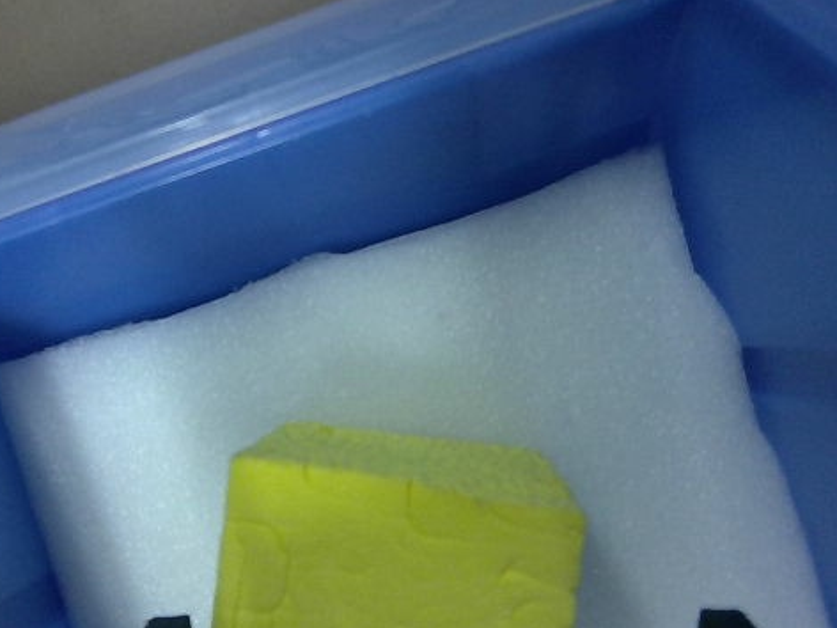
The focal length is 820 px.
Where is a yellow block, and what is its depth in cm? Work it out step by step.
Location: (396, 611)
Edges: (218, 588), (571, 626)
Size in the image = √((571 - 218)² + (626 - 588)²) = 355 px
Real size ≈ 5.8 cm
Depth = focal length · real size / size in the image = 820 · 5.8 / 355 = 13.4 cm
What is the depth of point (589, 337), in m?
0.189
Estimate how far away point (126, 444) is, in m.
0.196
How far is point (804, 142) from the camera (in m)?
0.135
